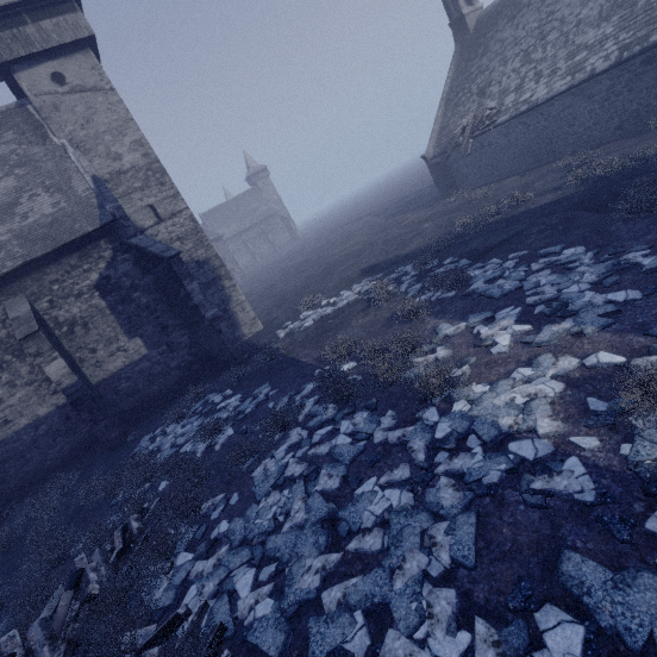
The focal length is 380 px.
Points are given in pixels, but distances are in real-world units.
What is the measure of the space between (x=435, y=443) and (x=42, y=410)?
14.1 m

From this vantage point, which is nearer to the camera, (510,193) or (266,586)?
(266,586)

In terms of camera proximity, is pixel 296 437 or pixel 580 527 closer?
pixel 580 527

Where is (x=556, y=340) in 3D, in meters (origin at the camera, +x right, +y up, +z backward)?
(3.72, -0.19, -6.28)

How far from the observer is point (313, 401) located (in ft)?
28.5

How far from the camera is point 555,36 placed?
17.9 meters

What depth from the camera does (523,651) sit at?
3.09 metres

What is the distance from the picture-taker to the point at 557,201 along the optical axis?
12882 millimetres

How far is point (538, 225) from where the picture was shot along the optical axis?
1174cm

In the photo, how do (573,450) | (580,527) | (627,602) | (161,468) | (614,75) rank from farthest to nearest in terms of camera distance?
1. (614,75)
2. (161,468)
3. (573,450)
4. (580,527)
5. (627,602)

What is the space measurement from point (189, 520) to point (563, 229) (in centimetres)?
1144

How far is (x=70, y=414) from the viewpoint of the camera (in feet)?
45.2

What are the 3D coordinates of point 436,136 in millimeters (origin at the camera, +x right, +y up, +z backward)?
(7166, 12845, -25078)

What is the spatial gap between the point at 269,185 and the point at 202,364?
67.3m

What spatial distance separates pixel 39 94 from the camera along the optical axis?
14.4 m

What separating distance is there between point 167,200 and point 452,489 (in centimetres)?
1655

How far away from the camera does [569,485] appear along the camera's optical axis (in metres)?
4.02

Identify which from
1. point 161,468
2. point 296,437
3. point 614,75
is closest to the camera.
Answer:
point 296,437

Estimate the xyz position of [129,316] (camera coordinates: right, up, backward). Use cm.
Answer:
(-752, 50, -1426)

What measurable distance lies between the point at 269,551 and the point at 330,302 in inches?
470

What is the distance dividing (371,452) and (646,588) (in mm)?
3655

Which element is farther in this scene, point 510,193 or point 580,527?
point 510,193

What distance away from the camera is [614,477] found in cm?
395
